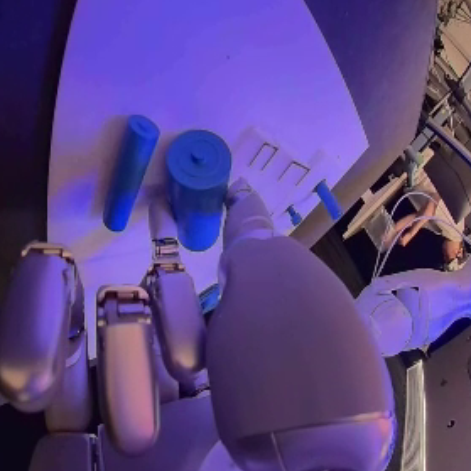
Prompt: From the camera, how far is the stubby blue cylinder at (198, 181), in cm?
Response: 10

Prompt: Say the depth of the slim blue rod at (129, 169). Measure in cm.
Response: 9

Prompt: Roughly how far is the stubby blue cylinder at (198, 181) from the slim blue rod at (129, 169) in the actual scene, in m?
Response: 0.03

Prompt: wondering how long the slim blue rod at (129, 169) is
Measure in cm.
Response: 5

